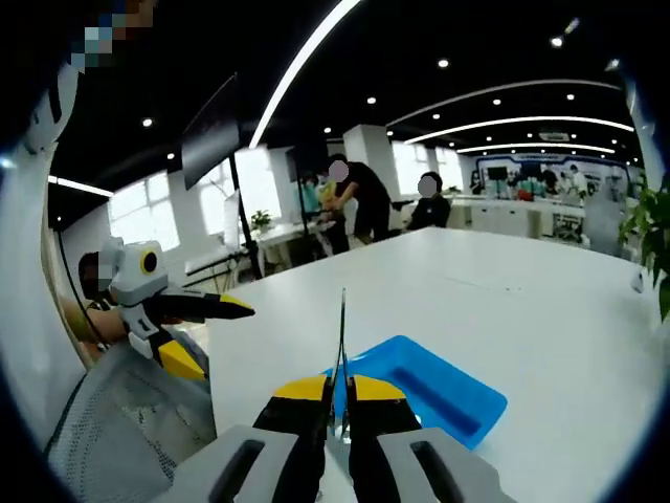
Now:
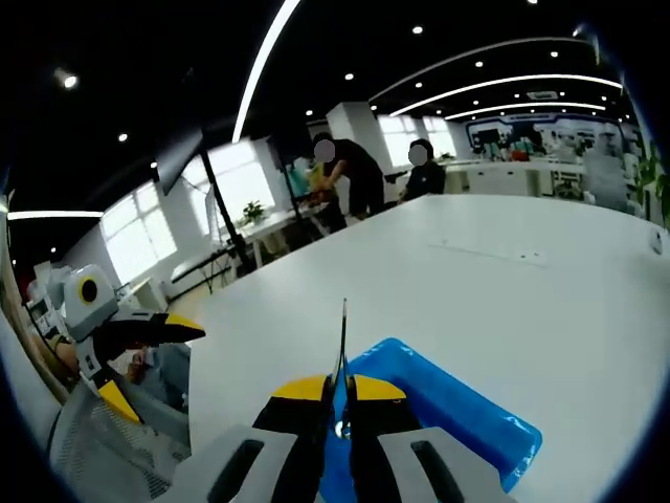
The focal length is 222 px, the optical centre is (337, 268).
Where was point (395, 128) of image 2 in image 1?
[407, 156]
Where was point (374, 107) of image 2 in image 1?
[390, 133]
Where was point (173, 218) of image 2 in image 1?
[180, 212]
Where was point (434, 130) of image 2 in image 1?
[445, 162]
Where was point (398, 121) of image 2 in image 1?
[411, 149]
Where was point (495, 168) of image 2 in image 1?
[499, 206]
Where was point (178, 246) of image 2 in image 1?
[181, 241]
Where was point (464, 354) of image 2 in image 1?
[451, 356]
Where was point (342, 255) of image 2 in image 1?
[352, 273]
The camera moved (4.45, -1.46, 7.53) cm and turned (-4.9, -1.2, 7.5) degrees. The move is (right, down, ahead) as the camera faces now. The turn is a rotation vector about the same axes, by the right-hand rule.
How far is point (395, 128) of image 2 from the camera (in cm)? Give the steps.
Match in image 1: (407, 156)
Lens distortion: too large to triangulate
Estimated depth ≈ 447.2 cm
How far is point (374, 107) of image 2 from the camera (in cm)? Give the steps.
Match in image 1: (390, 133)
Lens distortion: too large to triangulate
Estimated depth ≈ 390.1 cm
